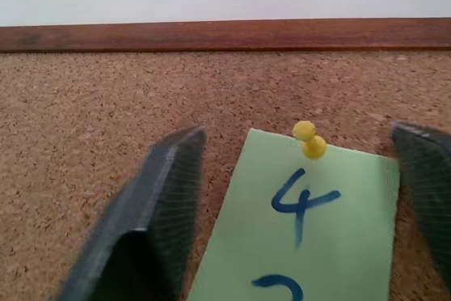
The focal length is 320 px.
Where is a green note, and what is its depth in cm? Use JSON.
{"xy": [338, 260], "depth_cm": 8.9}
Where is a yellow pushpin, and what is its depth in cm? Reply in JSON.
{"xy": [304, 130], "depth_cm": 9.7}
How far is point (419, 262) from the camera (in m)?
0.086
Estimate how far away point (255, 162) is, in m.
0.109
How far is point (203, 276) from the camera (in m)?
0.091
